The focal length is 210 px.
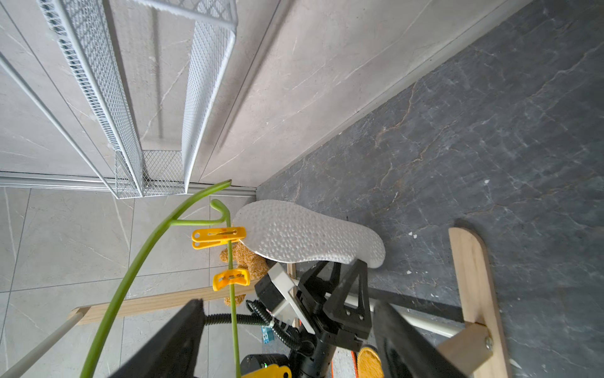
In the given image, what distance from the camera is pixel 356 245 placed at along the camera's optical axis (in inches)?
11.03

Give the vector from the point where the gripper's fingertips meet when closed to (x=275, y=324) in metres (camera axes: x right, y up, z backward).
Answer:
(-0.021, -0.111, -0.176)

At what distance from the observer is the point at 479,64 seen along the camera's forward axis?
0.829 ft

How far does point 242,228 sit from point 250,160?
453 mm

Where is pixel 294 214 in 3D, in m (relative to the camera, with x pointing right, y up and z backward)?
(0.004, -0.026, -0.241)

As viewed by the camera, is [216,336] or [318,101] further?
[216,336]

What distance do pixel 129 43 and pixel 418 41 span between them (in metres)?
0.37

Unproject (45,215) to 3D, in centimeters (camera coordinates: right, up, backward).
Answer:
(-72.7, -7.3, -62.6)

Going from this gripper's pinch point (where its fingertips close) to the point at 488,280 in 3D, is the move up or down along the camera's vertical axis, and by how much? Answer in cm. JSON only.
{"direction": "down", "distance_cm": 4.1}

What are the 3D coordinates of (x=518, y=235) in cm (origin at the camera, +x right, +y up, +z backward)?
(23.6, -4.5, -21.9)

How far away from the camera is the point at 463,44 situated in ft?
0.88

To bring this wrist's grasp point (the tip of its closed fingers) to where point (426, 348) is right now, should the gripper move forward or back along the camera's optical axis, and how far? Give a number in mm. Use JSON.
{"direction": "back", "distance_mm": 30}

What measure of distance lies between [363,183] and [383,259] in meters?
0.14

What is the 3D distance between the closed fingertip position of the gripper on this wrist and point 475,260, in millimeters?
255

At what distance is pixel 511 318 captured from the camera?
22.0cm

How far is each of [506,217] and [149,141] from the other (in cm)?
63.3

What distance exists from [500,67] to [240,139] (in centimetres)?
44.8

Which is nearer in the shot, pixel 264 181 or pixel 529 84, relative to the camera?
pixel 529 84

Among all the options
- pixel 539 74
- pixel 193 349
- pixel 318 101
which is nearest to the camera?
pixel 193 349

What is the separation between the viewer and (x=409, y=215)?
0.32 m

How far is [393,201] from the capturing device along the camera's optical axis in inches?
13.45

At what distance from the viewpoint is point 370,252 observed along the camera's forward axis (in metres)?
0.29

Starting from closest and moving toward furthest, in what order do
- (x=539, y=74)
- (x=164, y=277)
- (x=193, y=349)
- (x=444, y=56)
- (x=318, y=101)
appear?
1. (x=193, y=349)
2. (x=539, y=74)
3. (x=444, y=56)
4. (x=318, y=101)
5. (x=164, y=277)

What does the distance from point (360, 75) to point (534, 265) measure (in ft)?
0.98

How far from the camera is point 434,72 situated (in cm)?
29.5

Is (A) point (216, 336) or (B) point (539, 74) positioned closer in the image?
(B) point (539, 74)

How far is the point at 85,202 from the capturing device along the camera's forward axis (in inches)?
26.54
